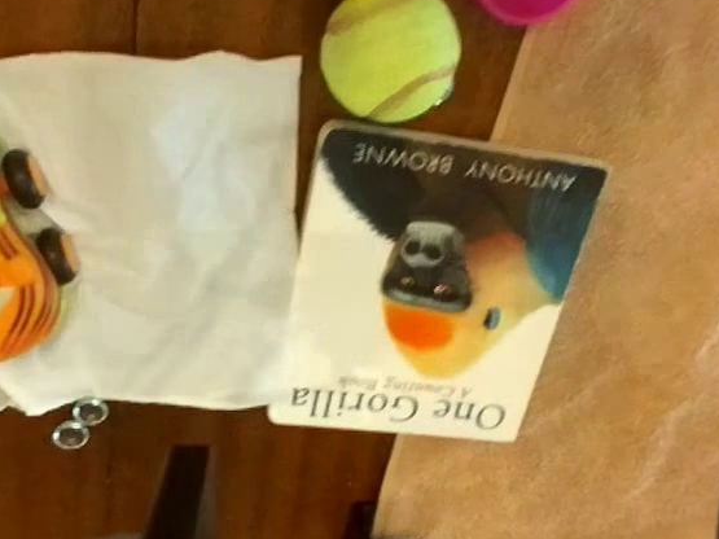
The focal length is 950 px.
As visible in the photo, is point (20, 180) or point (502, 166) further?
point (502, 166)

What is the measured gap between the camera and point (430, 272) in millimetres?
542

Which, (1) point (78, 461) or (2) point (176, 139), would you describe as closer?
(2) point (176, 139)

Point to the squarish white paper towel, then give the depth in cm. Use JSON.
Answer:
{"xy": [187, 248], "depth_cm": 50.3}

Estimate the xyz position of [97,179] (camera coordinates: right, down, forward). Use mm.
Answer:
(-132, -45, 477)

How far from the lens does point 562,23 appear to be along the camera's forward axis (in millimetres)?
504

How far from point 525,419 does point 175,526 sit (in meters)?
0.51

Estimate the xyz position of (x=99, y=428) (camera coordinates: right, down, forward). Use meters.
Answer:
(-0.154, 0.094, 0.547)

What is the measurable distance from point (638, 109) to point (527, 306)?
12.4 centimetres

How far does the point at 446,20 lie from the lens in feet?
1.44

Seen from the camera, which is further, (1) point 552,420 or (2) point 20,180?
(1) point 552,420

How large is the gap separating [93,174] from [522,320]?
10.32 inches

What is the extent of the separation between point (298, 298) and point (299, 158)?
7.9 cm

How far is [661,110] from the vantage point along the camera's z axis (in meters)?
0.54

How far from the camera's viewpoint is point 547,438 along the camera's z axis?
2.050 ft

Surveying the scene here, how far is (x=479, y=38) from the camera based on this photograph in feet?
1.63

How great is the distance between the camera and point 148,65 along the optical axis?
46.2 cm

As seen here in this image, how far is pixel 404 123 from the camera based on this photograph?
505mm
